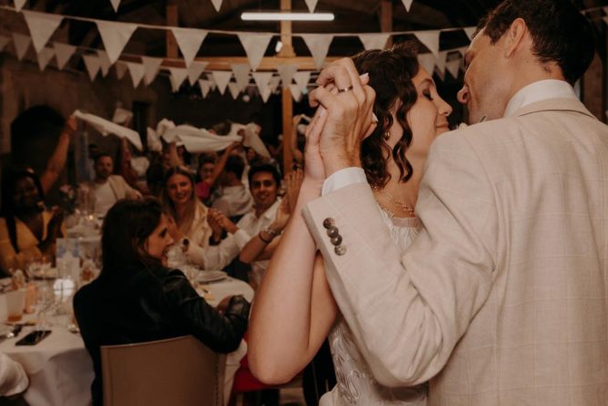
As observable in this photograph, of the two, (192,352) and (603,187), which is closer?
(603,187)

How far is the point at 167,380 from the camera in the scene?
264cm

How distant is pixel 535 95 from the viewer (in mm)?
1135

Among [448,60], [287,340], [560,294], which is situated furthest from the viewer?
[448,60]

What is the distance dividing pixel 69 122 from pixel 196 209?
1.76 m

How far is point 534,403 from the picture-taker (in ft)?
3.23

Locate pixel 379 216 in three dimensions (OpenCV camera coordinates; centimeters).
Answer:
(10, 2, 101)

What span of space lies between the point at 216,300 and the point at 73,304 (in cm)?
109

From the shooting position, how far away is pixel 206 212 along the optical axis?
4.94 metres

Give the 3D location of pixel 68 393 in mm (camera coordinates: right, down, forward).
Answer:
(-925, 753, 2981)

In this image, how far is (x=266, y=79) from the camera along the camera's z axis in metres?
11.5

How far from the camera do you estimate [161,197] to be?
5.02 meters

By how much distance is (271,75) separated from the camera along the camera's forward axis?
12.7 meters

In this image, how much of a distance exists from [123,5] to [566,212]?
1260 cm

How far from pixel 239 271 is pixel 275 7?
455 inches

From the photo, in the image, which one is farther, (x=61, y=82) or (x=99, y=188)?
(x=61, y=82)

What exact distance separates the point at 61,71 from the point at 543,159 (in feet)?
36.3

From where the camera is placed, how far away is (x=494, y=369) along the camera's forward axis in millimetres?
998

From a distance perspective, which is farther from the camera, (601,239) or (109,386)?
(109,386)

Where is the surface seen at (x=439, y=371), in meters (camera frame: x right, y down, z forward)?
(0.19, 0.23, 1.00)

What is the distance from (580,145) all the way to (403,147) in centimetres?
51

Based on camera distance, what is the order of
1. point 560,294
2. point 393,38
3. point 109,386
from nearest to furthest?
point 560,294, point 109,386, point 393,38

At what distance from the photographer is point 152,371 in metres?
2.60
